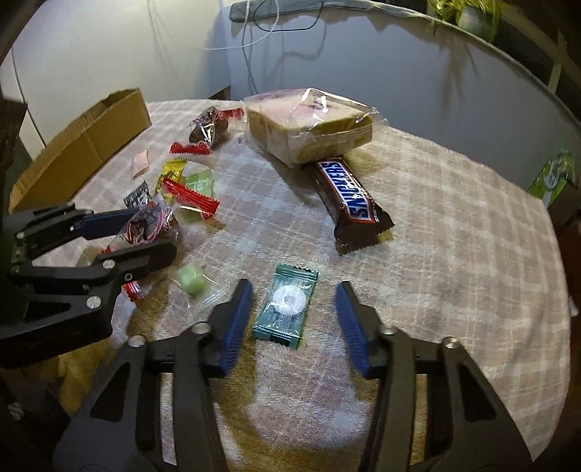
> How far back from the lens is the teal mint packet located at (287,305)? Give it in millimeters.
approx. 116 mm
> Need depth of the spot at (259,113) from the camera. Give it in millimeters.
approx. 174 mm
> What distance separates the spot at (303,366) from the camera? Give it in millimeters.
approx. 99 mm
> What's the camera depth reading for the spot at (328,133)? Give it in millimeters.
approx. 150 mm
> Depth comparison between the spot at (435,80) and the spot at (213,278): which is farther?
the spot at (435,80)
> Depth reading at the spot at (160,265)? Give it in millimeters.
approx. 122 mm
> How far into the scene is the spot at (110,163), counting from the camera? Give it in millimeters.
approx. 215 mm
